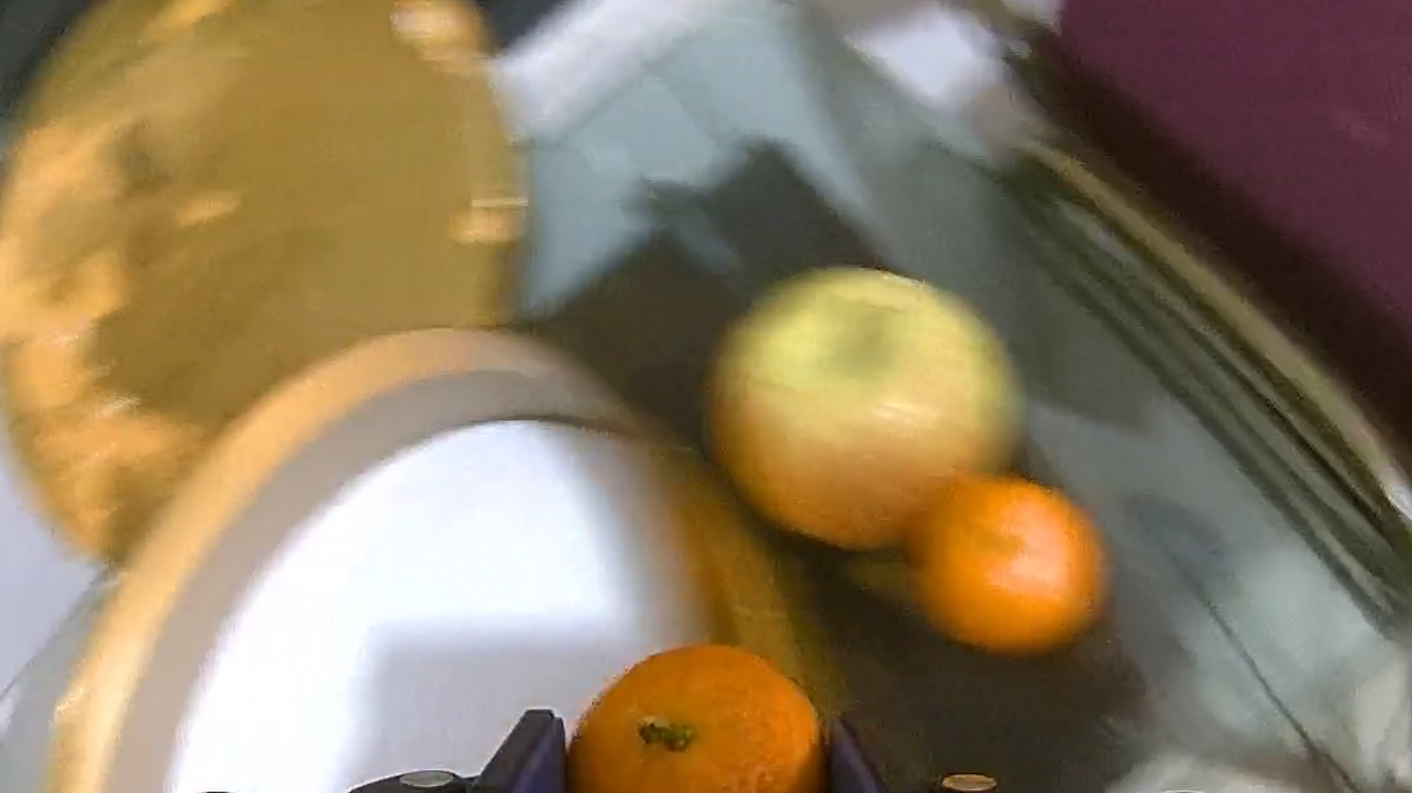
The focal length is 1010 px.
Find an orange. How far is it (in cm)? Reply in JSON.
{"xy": [1009, 561], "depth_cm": 24.7}
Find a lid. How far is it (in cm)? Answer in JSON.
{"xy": [234, 207], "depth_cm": 42.0}
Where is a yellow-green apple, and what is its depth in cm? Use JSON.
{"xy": [855, 401], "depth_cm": 26.0}
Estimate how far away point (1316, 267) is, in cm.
29.4
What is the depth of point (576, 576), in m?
0.348
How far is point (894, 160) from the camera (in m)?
0.444
